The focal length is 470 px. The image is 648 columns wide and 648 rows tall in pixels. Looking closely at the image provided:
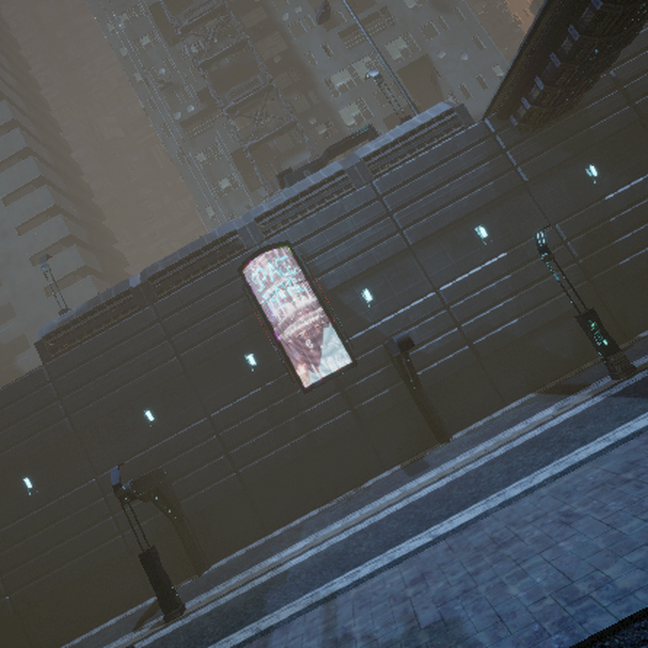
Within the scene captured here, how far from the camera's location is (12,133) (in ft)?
126

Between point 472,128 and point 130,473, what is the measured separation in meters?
22.7

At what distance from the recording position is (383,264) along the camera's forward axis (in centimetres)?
2210

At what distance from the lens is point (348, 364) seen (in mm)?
20647

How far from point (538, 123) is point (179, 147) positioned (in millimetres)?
27851

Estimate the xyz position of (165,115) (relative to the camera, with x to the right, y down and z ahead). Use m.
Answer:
(-14.61, -18.96, 41.70)

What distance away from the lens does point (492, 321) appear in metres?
21.5

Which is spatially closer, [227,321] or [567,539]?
[567,539]

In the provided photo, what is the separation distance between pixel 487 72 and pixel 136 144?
56135 millimetres

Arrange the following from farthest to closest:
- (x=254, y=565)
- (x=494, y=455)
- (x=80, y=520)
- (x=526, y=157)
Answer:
(x=526, y=157) → (x=80, y=520) → (x=254, y=565) → (x=494, y=455)

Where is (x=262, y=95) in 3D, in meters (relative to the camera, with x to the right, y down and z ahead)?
(-4.91, -17.74, 36.17)

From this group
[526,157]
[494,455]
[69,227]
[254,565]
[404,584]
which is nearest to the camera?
[404,584]

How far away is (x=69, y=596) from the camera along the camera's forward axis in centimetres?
2035

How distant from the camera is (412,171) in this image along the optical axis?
22.4m

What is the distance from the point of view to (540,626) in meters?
6.88

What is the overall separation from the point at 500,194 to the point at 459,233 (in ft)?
8.32

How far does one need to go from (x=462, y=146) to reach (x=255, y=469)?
17789 mm

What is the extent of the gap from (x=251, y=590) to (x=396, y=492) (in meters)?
5.92

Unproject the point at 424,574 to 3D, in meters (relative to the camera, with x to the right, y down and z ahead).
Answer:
(2.09, 5.34, 10.05)

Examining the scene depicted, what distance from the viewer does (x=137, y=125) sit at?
72967 millimetres

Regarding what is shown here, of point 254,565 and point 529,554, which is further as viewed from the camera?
point 254,565

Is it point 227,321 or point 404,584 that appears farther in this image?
point 227,321

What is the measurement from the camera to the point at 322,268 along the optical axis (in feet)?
71.9
